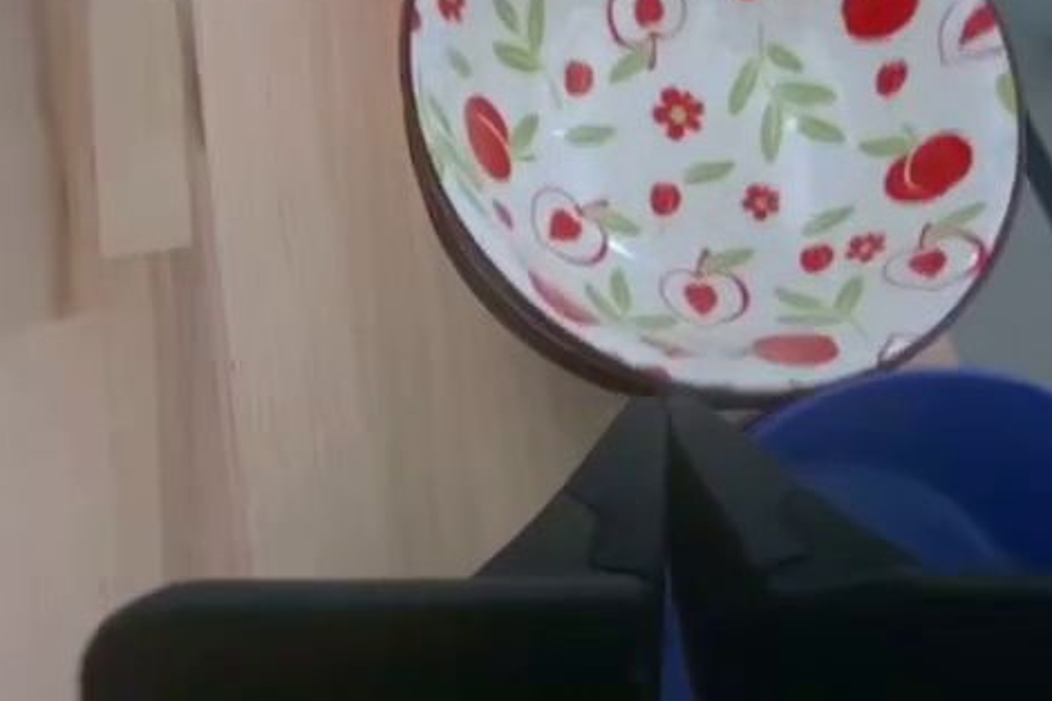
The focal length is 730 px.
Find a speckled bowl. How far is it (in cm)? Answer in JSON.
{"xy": [712, 119], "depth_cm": 18.1}
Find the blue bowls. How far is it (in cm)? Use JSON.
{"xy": [983, 480], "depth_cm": 15.5}
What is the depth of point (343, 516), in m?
0.173
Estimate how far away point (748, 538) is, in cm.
6.5
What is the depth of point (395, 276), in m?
0.194
